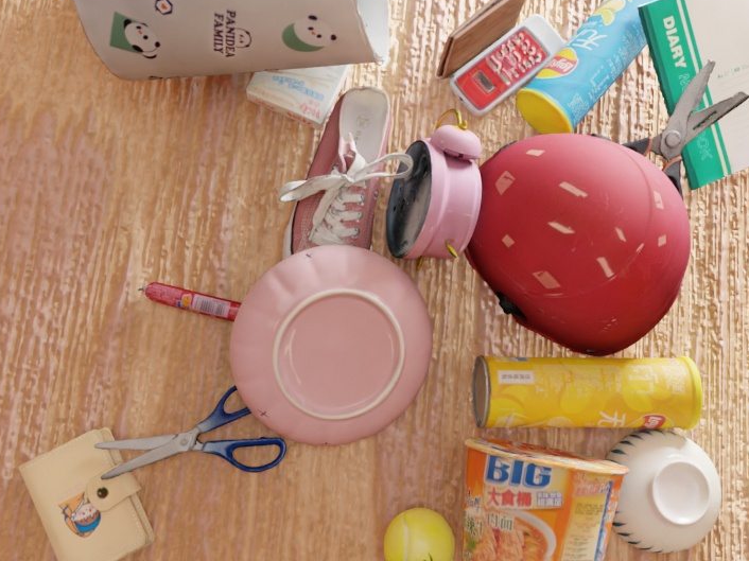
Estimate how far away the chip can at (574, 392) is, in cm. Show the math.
Opposite edges: (472, 392), (703, 393)
Actual size across the view ≈ 22.4 cm
Size in pixels = √((703 − 472)² + (393 − 392)²) = 231 px
Focal length ≈ 970 px
Depth = focal length × actual size ÷ size in pixels = 970 × 22.4 ÷ 231 = 94.1 cm
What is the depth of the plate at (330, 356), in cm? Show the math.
Opposite edges: (228, 344), (432, 344)
Actual size across the view ≈ 18.9 cm
Size in pixels = 432 − 228 = 204 px
Depth = focal length × actual size ÷ size in pixels = 970 × 18.9 ÷ 204 = 89.9 cm
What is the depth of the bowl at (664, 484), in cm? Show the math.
Opposite edges: (663, 430), (663, 553)
Actual size across the view ≈ 11.8 cm
Size in pixels = 553 − 430 = 123 px
Depth = focal length × actual size ÷ size in pixels = 970 × 11.8 ÷ 123 = 93.1 cm
